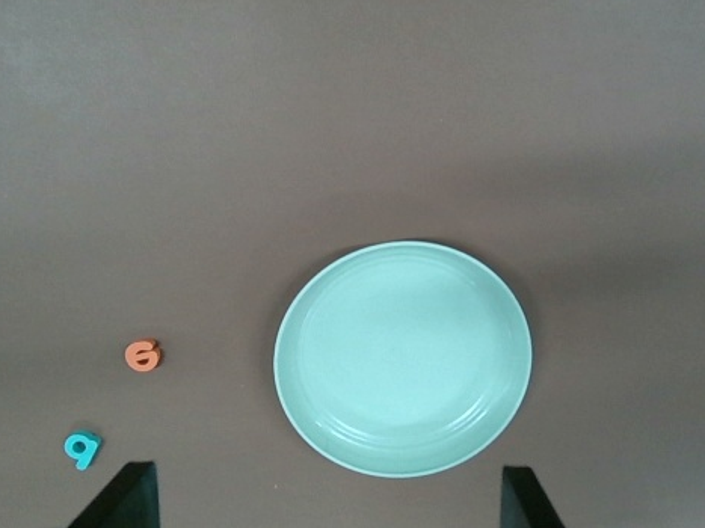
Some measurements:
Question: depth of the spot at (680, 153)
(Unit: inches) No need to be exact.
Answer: approx. 17 in

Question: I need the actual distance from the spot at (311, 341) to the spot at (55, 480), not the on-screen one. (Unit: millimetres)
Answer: approx. 259 mm

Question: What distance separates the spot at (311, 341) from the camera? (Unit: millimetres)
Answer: approx. 461 mm

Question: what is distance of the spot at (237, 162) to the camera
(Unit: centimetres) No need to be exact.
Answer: approx. 43 cm

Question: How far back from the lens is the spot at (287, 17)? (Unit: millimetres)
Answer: approx. 401 mm

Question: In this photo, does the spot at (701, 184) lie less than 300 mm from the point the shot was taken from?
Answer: no

